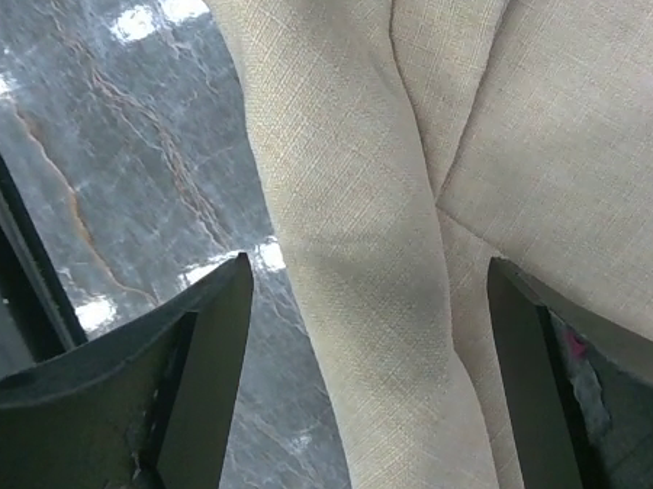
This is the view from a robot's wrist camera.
Seen from the wrist camera, the beige cloth napkin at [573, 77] is offset from the fingertips by 6.2 cm to the right.
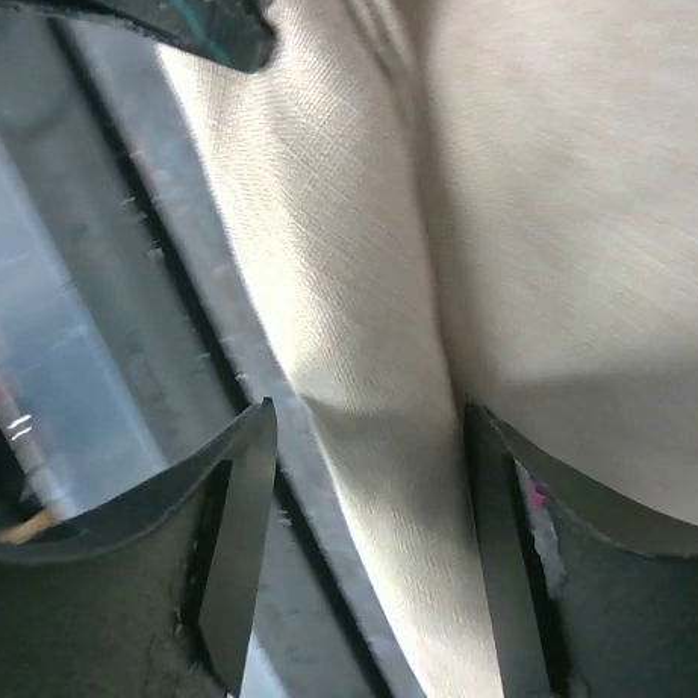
Seen from the wrist camera, the cloth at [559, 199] is offset from the fingertips by 3.9 cm to the right.
